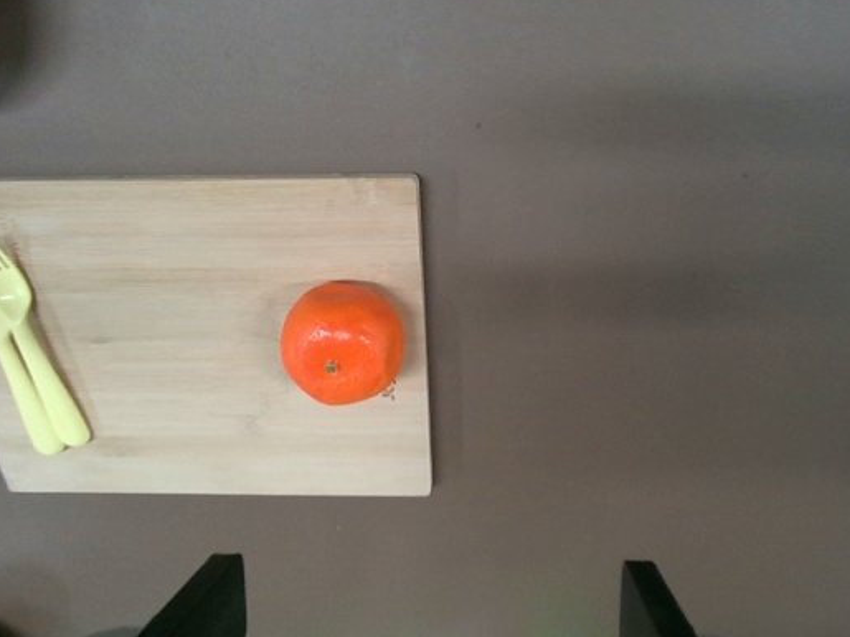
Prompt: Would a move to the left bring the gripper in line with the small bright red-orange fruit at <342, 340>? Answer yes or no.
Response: yes

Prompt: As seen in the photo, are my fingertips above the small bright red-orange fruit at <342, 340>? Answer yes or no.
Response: No.

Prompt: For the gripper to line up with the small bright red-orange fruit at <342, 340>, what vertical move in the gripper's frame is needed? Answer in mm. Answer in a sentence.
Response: Go 51 millimeters up.

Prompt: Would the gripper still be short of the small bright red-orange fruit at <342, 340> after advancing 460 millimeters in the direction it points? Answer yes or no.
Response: no

